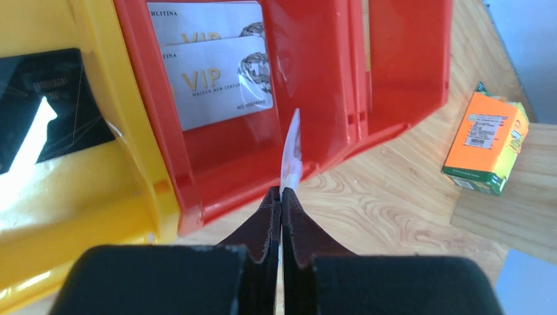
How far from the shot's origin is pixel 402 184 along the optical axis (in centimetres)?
38.7

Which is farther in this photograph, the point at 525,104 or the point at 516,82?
the point at 525,104

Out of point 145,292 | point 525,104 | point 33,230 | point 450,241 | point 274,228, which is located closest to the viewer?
point 145,292

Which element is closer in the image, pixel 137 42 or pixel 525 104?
pixel 137 42

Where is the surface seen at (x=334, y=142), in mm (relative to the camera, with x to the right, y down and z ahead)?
(35, -13, 196)

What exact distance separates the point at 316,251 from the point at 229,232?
7.25 inches

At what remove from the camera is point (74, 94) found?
15.8 cm

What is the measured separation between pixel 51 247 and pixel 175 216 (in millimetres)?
73

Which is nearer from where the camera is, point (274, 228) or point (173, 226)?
point (274, 228)

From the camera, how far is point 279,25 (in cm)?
20.5

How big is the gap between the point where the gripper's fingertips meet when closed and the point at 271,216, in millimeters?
46

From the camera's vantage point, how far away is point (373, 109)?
0.304 m

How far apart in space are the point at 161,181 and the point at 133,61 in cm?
5.0

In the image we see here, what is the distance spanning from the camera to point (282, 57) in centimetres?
21.3

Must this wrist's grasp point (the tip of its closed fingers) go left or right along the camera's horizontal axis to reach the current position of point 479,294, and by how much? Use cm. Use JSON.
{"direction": "right", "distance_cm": 2.2}

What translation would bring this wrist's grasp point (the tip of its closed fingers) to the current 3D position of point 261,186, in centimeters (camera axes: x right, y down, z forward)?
(-1.4, 0.1, 5.0)

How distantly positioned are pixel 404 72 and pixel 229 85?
0.166 m

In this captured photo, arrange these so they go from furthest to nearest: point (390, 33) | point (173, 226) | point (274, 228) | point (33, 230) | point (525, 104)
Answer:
point (525, 104), point (390, 33), point (33, 230), point (173, 226), point (274, 228)

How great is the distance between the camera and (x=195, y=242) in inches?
9.00

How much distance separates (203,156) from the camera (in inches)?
8.17

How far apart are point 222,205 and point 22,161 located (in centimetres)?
11.1

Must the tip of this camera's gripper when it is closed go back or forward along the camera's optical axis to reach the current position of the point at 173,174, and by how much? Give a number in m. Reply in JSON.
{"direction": "back", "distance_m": 0.024}

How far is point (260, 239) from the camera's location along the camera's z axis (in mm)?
82

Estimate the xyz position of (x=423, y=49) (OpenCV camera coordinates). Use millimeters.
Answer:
(122, -96, 245)

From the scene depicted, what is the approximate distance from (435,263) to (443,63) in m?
0.253

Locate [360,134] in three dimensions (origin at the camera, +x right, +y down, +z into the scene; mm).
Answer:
(51, -17, 189)

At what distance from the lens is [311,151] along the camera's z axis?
0.719 ft
